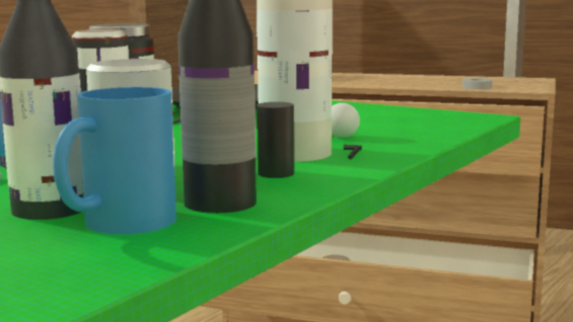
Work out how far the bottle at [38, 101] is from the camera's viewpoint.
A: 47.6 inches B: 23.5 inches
B
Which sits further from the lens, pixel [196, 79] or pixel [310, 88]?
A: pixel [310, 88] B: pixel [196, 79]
A
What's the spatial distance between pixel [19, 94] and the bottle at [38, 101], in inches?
0.6 inches
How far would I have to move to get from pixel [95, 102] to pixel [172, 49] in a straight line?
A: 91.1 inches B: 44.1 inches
A
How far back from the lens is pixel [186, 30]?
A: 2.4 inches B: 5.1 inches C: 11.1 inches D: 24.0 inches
D
